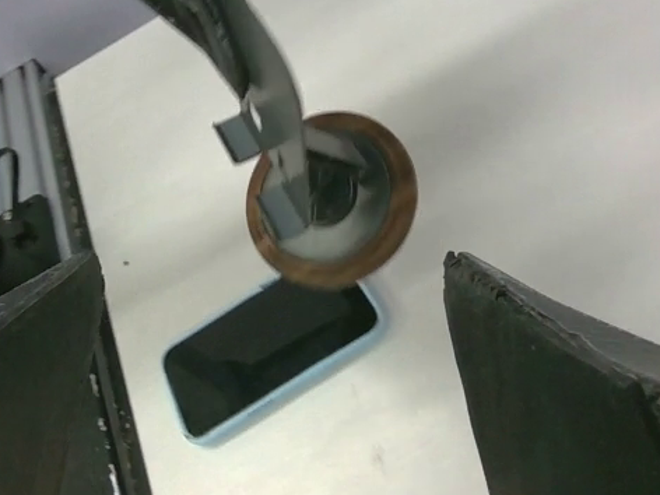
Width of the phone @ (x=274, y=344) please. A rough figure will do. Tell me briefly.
Edge to edge, the phone @ (x=274, y=344) spans 3 inches.

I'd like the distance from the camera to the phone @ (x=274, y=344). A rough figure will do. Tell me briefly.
Looking through the camera, the phone @ (x=274, y=344) is about 16 inches away.

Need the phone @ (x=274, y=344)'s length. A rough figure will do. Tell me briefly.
The length of the phone @ (x=274, y=344) is about 6 inches.

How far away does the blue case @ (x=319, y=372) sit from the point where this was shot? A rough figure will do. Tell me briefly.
From the lens, the blue case @ (x=319, y=372) is about 15 inches away.

